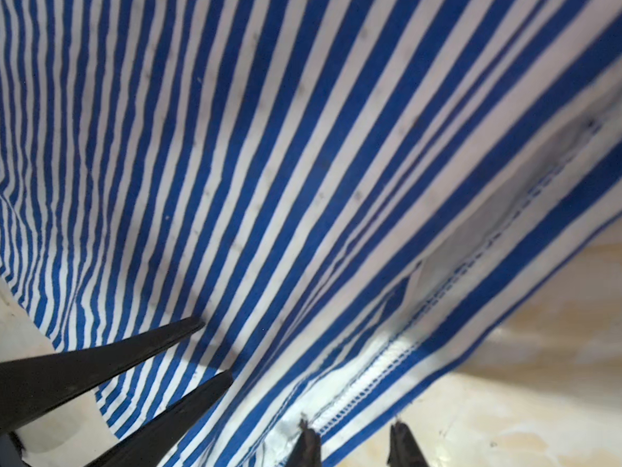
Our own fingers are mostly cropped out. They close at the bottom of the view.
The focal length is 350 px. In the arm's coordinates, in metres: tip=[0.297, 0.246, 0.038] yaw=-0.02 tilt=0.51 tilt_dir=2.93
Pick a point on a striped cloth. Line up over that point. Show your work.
Striped cloth: at (320, 142)
Spot straight below the gripper: (395, 388)
Gap right in the image ≈ -0.026 m
Gap up in the image ≈ 0.071 m
Image right, in the arm's axes = (cos(yaw), sin(yaw)) = (cos(-0.02), sin(-0.02)) = (1.000, -0.020)
Image up, in the arm's axes = (-sin(yaw), cos(yaw)) = (0.020, 1.000)
Move = gap right × image right + gap up × image up = -0.026 × (1.000, -0.020) + 0.071 × (0.020, 1.000) = (-0.025, 0.072) m
Goal = tip + move = (0.297, 0.246) + (-0.025, 0.072) = (0.272, 0.318) m
Distance to move = √((-0.025)² + 0.072²) = 0.076 m
Lined up before the move (within 0.02 m)? 0.076 ≥ 0.02, so no
